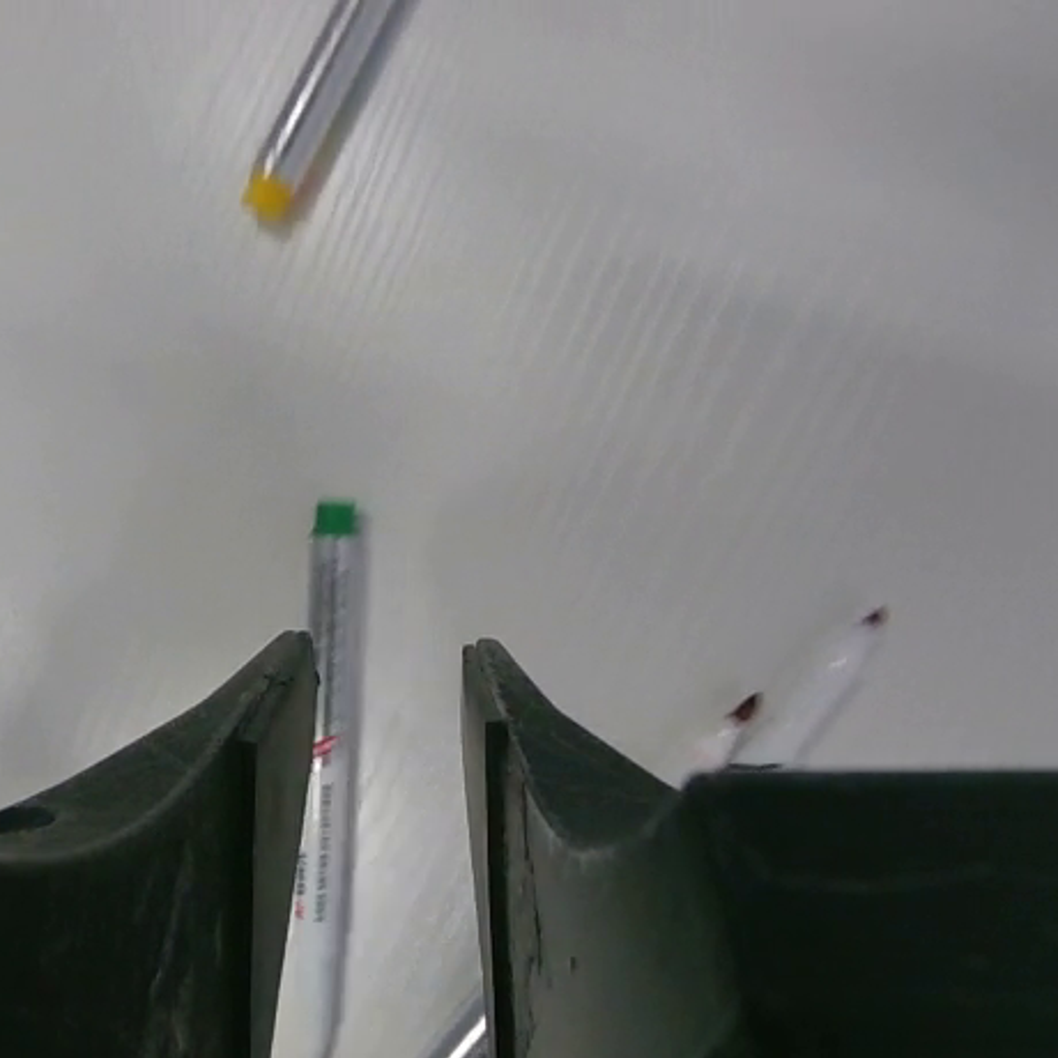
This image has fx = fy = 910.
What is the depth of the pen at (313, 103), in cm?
19.5
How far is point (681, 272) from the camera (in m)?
0.19
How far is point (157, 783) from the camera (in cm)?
8.5
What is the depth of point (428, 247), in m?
0.20
